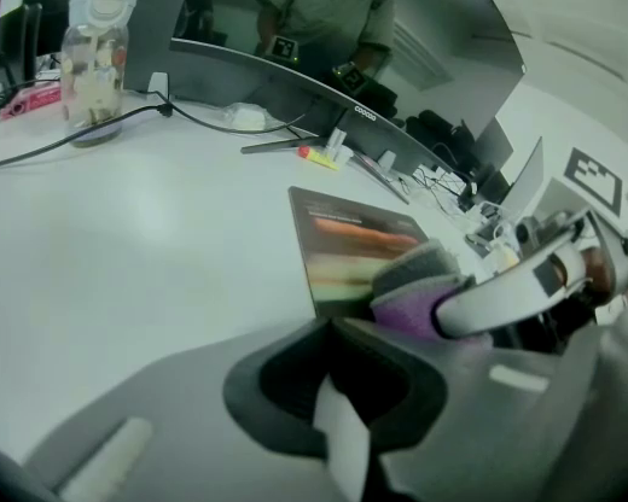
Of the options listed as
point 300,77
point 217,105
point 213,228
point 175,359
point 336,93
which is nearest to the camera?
point 175,359

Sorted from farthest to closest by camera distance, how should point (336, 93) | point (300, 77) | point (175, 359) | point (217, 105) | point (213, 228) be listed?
point (217, 105)
point (336, 93)
point (300, 77)
point (213, 228)
point (175, 359)

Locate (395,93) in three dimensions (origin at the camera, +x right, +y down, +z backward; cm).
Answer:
(13.3, -25.7, -21.7)

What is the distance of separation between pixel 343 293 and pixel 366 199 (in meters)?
0.184

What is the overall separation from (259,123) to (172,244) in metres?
0.250

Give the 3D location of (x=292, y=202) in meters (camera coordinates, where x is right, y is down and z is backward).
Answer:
(-0.023, -0.052, -0.187)

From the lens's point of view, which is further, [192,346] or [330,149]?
[330,149]

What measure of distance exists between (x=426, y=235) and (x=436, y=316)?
0.234 m

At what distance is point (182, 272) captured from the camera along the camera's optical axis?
4.05 inches

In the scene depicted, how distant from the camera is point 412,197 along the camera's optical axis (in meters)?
0.397

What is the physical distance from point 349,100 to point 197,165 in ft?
0.780

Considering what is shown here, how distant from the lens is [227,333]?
9.5 centimetres

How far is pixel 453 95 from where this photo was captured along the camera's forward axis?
214mm

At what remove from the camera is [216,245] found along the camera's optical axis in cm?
12.4

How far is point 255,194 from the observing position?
0.174 meters

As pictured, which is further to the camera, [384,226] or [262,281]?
[384,226]

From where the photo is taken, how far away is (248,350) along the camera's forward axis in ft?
0.308

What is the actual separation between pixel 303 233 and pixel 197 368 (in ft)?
0.413

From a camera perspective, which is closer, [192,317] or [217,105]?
[192,317]

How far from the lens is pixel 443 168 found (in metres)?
0.365

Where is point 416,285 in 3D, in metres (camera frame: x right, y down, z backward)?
(0.060, 0.022, -0.100)

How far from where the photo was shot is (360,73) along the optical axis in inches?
7.45

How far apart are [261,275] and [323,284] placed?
0.150 ft
